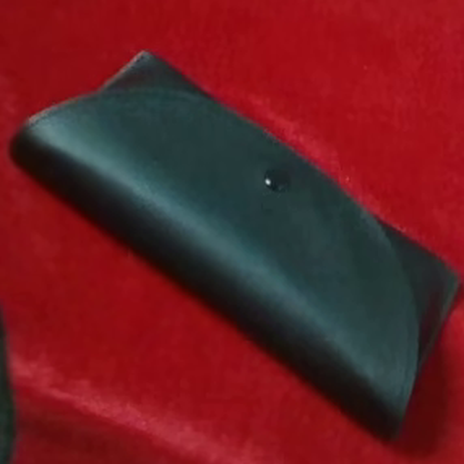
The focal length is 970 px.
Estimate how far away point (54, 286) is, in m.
0.371
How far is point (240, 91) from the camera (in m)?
0.419
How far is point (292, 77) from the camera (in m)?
0.427
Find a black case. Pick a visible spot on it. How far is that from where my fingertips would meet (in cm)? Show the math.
Where the fingertips would meet: at (375, 362), depth: about 12.0 cm
Black case: at (245, 234), depth: about 35.6 cm
Ahead = object depth - fingertip depth = 35.6 - 12.0 = 23.6 cm
Right of the fingertips: about -3.8 cm
Down from the fingertips: about 1.4 cm
Distance = sqrt(ahead^2 + right^2 + down^2) = sqrt(23.6^2 + (-3.8)^2 + 1.4^2) = 23.9 cm
